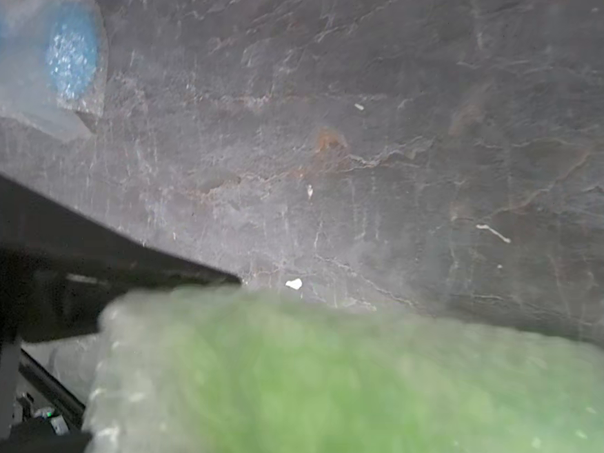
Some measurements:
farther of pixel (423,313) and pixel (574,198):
pixel (423,313)
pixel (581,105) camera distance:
0.201 meters
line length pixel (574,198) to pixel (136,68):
0.307 meters
